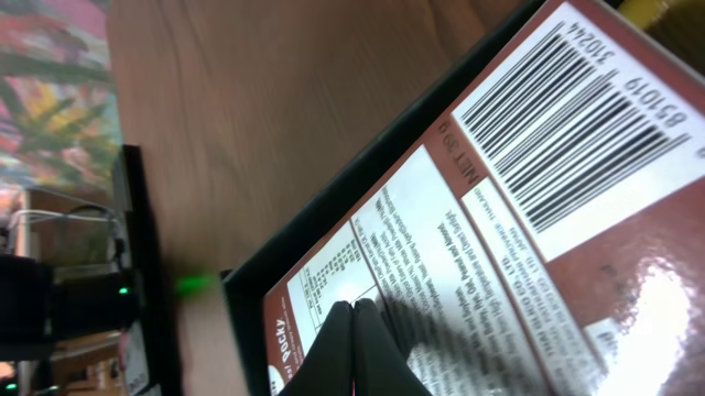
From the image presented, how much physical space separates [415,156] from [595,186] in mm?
39

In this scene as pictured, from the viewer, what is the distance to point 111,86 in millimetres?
1111

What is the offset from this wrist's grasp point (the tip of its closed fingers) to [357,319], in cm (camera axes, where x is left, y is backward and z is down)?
(-0.2, 1.4, -0.7)

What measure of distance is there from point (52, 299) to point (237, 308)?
326mm

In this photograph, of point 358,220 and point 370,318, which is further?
point 358,220

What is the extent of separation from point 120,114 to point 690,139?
0.667 m

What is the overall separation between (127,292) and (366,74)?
35.4 cm

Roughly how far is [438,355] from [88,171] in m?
1.681

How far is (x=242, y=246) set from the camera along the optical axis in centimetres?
29.3

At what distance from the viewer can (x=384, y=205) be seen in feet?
0.307

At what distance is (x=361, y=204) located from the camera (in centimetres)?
10.1

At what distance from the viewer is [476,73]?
0.259 ft

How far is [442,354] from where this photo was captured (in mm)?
75

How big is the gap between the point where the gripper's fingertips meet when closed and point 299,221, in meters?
0.040

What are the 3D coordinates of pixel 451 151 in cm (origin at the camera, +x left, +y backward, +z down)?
(-2.2, -7.8, -1.0)

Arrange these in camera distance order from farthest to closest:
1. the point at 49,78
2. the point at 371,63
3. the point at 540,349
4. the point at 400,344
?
the point at 49,78
the point at 371,63
the point at 400,344
the point at 540,349

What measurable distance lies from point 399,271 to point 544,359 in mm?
36

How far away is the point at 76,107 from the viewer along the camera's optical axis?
3.716 ft

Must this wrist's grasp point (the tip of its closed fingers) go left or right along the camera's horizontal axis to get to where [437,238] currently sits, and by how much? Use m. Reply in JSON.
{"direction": "right", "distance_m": 0.020}

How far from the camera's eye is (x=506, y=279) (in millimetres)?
66

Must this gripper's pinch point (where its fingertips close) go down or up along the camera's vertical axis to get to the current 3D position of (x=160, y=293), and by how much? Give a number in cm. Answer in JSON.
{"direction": "down", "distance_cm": 7.4}

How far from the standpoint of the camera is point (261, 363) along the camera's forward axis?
0.134 metres

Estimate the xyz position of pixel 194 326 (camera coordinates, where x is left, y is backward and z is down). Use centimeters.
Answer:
(15.1, -34.7, 12.7)

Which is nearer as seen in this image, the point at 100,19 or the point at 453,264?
the point at 453,264

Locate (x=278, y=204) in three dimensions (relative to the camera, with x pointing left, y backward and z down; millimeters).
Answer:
(52, -262, 6)

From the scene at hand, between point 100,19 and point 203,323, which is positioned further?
point 100,19

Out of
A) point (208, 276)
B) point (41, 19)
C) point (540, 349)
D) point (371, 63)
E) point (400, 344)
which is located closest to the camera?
point (540, 349)
